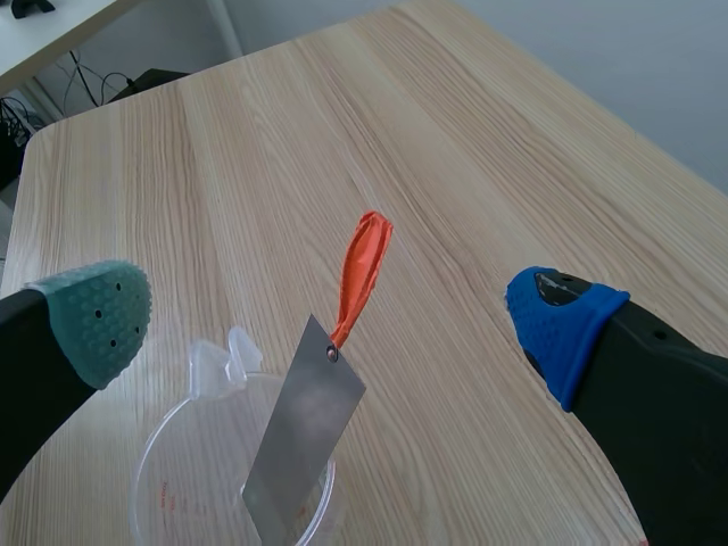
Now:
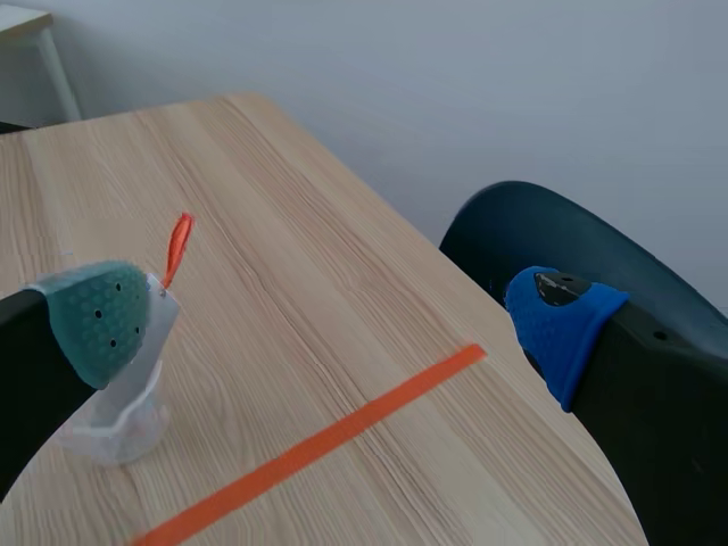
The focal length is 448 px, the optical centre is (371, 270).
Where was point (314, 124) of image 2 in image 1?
[503, 33]
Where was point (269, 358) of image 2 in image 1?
[486, 412]
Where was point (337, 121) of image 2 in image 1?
[535, 24]
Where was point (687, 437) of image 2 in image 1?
on the gripper
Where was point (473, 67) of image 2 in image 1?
out of view
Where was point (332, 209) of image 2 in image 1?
[564, 156]
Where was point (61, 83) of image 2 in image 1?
[222, 21]
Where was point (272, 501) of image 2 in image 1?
out of view
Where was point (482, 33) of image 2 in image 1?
out of view
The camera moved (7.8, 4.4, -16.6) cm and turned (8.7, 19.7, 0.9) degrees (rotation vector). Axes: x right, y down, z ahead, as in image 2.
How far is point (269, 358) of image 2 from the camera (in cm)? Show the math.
In image 1: (486, 412)
Lens distortion: small
Corrected for the turn = (486, 412) rotated by (-8.7, -19.7, -0.9) degrees = (334, 486)
Shift in y = 486 - 358 = 128 px
Pixels from centre = 486 - 270 = 216 px
Depth = (focal length * move down - pixels from centre * move ahead) / shift = (448 * 4.4 - 216 * (-16.6)) / 128 = (1971.2 - (-3585.6)) / 128 = 5556.8 / 128 = 43.4 cm
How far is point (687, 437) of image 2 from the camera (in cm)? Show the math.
In image 1: it moves with the camera, so can't triangulate
Depth ~ 7.0 cm
